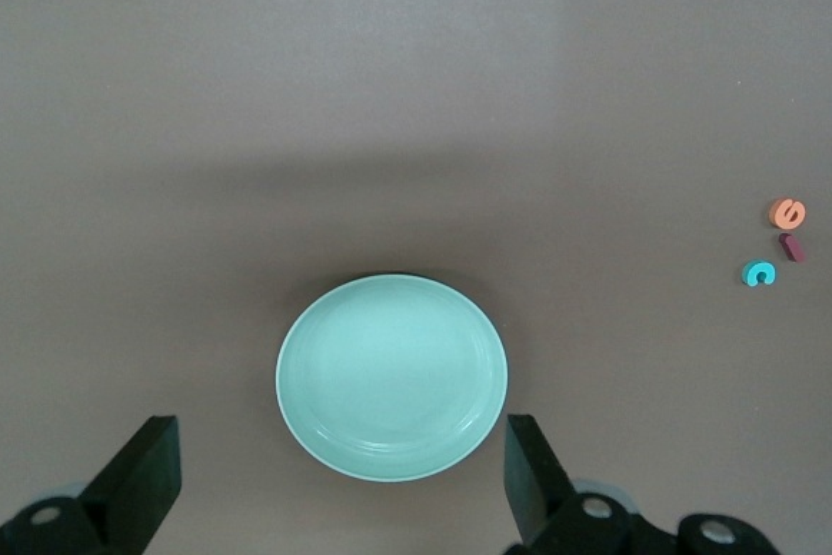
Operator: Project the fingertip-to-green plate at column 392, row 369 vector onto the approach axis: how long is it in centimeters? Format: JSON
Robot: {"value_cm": 31.9}
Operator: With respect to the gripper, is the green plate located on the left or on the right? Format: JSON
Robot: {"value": "right"}
